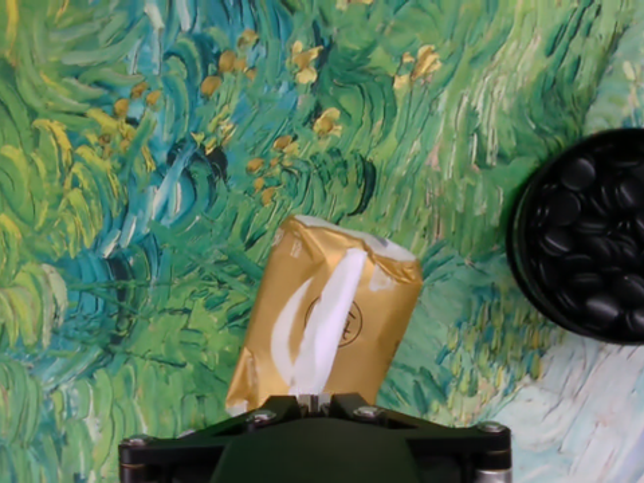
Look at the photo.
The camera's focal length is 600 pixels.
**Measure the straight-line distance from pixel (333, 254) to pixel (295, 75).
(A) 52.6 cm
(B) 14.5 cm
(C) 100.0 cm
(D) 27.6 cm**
B

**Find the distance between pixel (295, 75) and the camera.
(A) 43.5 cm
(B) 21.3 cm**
A

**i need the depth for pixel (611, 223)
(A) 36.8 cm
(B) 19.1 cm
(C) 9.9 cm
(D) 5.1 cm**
A

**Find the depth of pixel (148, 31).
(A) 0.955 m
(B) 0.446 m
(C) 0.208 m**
B

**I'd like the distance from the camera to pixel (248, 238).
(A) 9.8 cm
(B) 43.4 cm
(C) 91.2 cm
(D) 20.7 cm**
B

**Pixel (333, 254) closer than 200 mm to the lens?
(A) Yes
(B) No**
B

